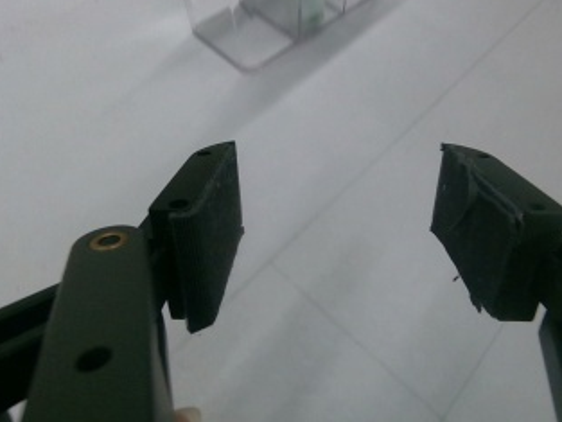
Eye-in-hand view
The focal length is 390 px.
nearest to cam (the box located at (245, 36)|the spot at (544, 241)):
The spot at (544, 241).
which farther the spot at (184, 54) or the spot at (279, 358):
The spot at (184, 54).
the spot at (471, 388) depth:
15 centimetres.
